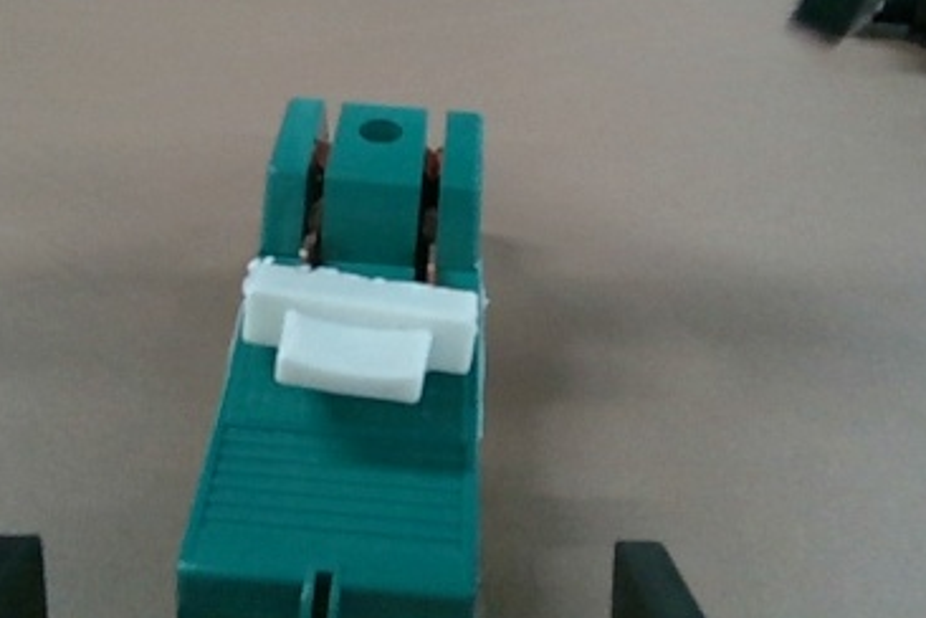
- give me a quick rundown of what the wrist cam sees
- A green plastic device that looks like a knife switch, with a white handle across it and copper-coloured metal in its slots, sits on a plain beige-grey surface. Dark gripper fingertips show at the bottom left and right. Part of a blurry black object is at the top right corner.
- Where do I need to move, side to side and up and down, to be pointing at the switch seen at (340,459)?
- Right by 0.3 centimetres, up by 2.7 centimetres.
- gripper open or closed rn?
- It's open, with the fingers well apart on either side of the green device.
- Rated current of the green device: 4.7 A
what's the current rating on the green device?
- It's rated at 4.7 A.
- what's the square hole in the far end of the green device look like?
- It's round, not square, and looks dark.
